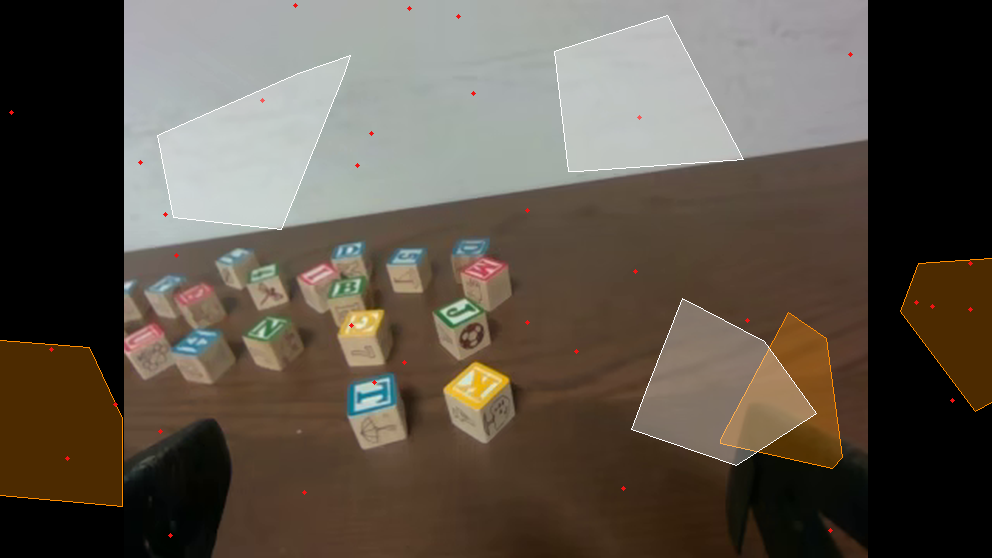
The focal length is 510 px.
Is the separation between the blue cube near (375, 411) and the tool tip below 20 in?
Yes.
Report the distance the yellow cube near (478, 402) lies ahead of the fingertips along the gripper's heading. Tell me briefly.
About 6.4 in along the axis.
